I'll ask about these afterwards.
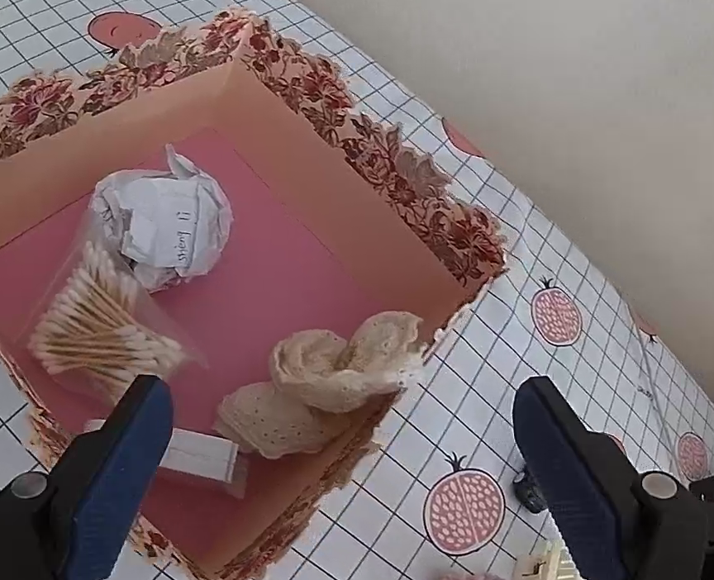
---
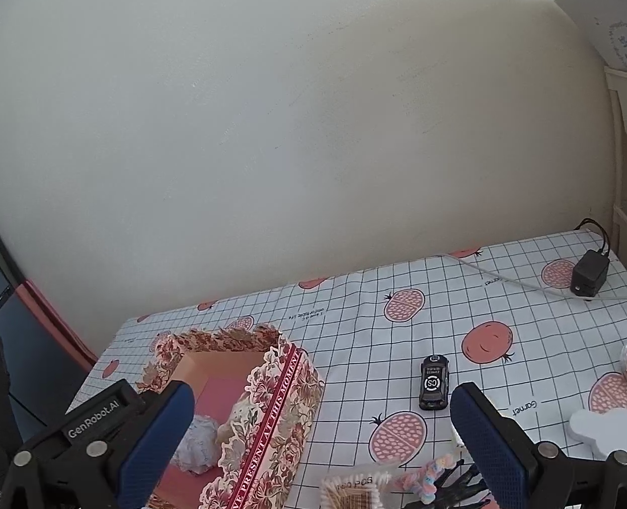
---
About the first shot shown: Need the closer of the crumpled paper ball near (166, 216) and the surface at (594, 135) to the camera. The crumpled paper ball near (166, 216)
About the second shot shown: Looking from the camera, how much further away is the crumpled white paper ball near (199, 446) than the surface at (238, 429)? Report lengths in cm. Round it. 6 centimetres
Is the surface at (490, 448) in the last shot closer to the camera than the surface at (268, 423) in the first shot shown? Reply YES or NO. YES
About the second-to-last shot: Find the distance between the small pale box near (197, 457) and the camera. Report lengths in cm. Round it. 22 centimetres
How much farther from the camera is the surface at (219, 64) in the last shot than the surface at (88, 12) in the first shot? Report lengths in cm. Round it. 9 centimetres
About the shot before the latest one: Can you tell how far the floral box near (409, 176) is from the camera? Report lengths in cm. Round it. 30 centimetres
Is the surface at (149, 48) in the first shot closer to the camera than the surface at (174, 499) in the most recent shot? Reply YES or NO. YES
